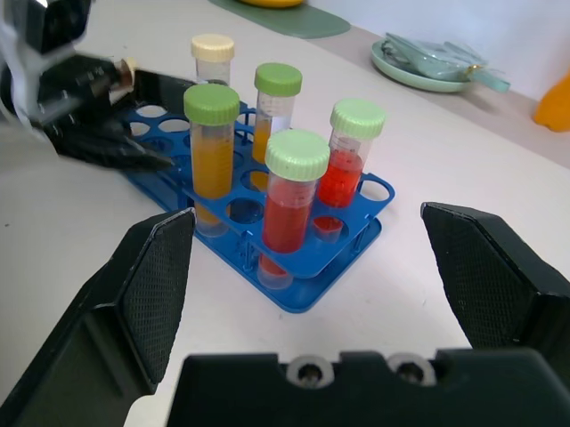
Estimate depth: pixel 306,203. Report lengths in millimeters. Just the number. 200
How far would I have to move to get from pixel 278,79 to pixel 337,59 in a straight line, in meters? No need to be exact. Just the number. 0.41
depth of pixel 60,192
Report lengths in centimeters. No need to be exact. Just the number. 30
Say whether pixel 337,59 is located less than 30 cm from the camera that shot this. no
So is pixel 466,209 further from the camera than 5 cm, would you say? yes
